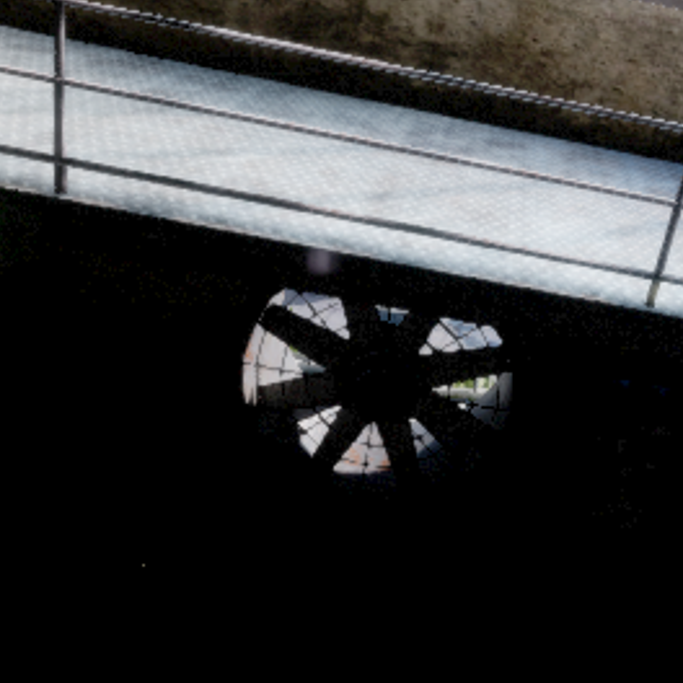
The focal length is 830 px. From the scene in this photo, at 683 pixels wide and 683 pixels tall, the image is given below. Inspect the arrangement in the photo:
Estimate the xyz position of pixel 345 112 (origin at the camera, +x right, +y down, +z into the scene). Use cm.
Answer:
(4, -134, 482)

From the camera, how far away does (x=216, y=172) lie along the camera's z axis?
3.57 metres

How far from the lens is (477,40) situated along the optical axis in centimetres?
487

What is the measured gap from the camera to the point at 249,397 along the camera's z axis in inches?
252

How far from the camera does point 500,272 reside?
9.77 ft

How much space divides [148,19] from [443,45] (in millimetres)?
2599

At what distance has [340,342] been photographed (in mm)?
5945

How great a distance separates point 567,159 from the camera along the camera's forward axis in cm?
462

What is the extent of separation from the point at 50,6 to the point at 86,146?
2.23 metres

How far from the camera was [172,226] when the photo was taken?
3.07m

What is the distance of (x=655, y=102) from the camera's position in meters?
4.79

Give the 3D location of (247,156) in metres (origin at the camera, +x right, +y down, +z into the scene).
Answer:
(-0.39, -0.84, 3.82)

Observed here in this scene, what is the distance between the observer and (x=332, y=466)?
653 cm

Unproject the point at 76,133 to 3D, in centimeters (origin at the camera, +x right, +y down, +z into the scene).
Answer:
(-109, -91, 378)

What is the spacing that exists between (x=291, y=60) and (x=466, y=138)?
1.26 metres
